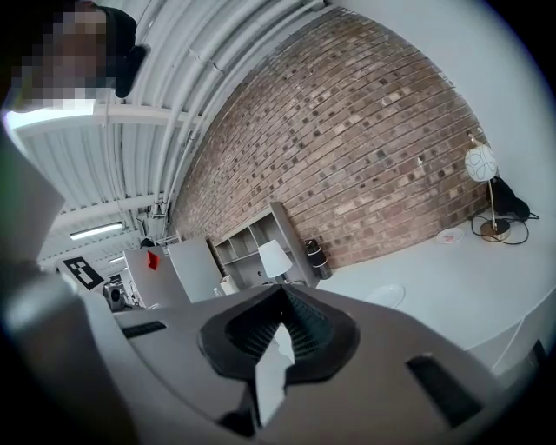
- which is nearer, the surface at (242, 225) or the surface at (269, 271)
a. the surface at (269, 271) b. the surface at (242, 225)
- a
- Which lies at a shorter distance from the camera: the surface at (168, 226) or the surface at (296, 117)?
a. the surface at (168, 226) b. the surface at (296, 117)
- b
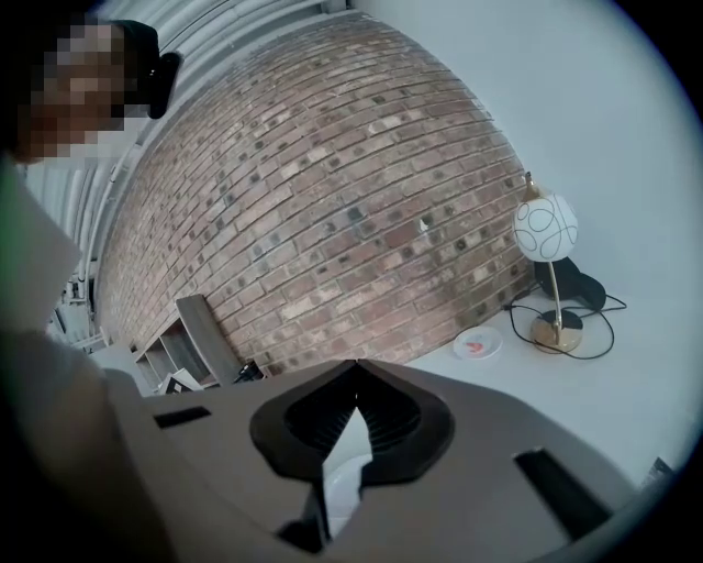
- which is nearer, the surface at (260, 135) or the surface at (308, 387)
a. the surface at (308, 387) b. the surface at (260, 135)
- a
